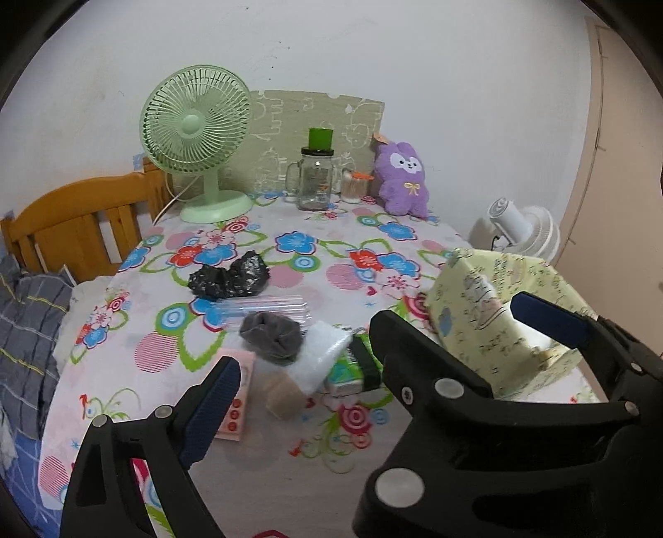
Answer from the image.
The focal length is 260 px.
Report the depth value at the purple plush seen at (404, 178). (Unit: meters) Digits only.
0.57

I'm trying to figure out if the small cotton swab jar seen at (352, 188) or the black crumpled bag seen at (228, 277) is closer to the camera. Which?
black crumpled bag

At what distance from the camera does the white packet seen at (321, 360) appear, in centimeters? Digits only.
20

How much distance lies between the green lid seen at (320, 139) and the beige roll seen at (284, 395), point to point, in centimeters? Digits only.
49

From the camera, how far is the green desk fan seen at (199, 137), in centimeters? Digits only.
33

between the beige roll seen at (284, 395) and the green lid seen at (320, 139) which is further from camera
green lid

